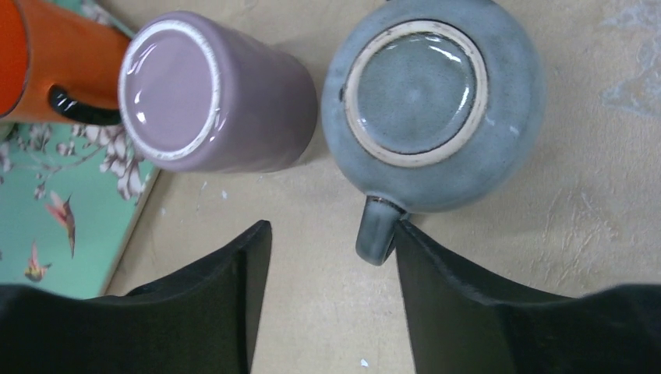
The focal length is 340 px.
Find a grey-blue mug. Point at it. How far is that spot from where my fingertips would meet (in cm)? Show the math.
Where the fingertips would meet: pixel (333, 227), depth ≈ 15.0 cm
Grey-blue mug: pixel (434, 97), depth ≈ 12.3 cm
Ahead = object depth − fingertip depth = 12.3 − 15.0 = -2.7 cm
Right of the fingertips ≈ 3.7 cm
Down from the fingertips ≈ -5.0 cm
Distance = √(ahead² + right² + down²) = √((-2.7)² + 3.7² + (-5.0)²) = 6.8 cm
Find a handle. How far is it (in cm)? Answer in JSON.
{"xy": [83, 113], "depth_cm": 21.8}
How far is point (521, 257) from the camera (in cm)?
19.4
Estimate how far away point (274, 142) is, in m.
0.20
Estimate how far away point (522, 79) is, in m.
0.12
